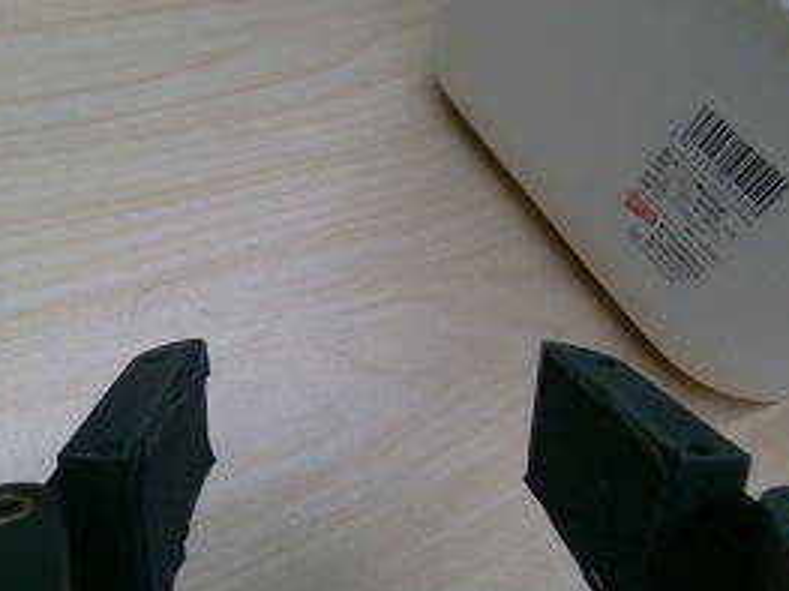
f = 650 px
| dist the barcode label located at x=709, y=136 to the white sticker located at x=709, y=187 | 11 mm. |
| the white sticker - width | 33 mm. |
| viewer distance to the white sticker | 139 mm. |
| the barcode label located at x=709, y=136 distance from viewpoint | 135 mm. |
